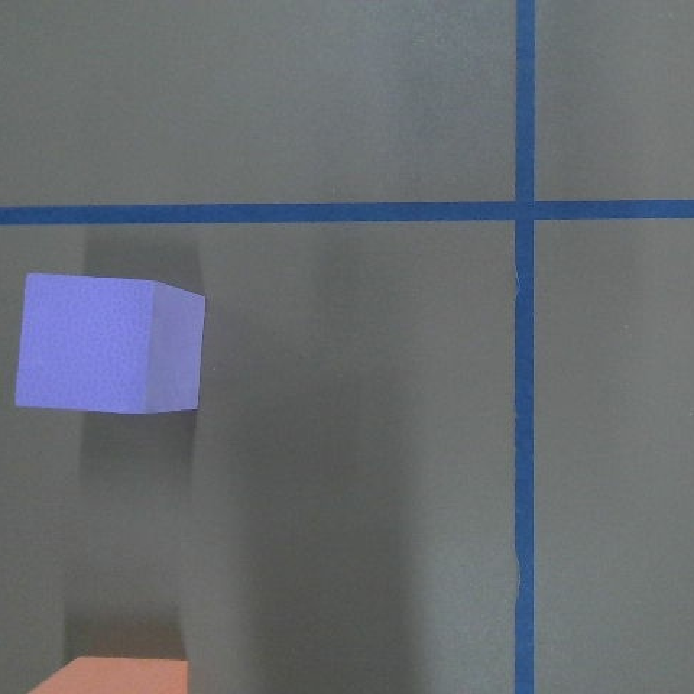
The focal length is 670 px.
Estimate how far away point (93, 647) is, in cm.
35.6
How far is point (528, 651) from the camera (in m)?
0.347
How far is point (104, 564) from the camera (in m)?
0.358
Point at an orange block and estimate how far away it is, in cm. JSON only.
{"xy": [83, 673], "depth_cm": 33.7}
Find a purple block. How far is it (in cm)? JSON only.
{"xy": [109, 343], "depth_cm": 30.0}
